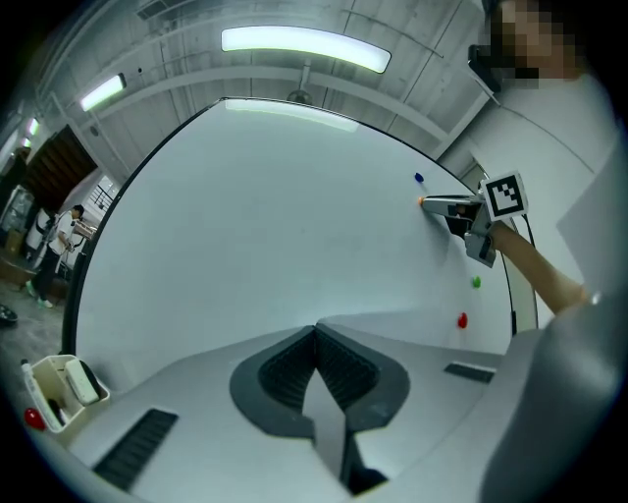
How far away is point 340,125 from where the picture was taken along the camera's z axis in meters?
0.341

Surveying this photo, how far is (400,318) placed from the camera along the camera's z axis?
173 millimetres

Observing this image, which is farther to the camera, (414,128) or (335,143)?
(414,128)

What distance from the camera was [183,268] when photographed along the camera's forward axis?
13.7 cm

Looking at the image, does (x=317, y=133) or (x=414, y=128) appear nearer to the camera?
(x=317, y=133)

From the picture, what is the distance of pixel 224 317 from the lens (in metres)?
0.132

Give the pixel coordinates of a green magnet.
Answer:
(476,282)

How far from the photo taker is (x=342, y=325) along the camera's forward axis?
0.511 feet

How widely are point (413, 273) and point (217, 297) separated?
0.874 feet

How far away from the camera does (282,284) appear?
159mm

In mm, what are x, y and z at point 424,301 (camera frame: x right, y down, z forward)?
(169, 78, 191)

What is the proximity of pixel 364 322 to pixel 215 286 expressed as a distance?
17.5 cm

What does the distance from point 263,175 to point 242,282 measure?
0.540ft

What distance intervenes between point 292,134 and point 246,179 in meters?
0.172

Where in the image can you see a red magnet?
[461, 319]

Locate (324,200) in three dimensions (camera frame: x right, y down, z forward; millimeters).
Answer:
(15, -75, 216)

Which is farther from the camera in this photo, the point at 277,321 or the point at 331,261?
the point at 331,261

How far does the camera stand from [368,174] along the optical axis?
0.270 meters

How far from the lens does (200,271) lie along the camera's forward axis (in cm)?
14.2
